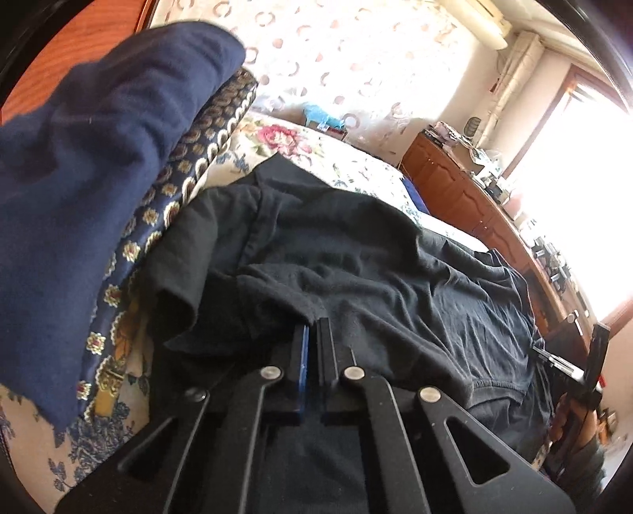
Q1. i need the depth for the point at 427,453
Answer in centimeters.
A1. 4.6

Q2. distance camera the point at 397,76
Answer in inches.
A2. 56.6

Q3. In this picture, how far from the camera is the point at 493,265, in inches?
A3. 13.7

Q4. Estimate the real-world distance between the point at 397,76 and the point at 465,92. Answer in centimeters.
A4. 76.6

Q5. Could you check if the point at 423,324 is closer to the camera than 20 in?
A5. yes

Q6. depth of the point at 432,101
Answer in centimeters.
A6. 162.2

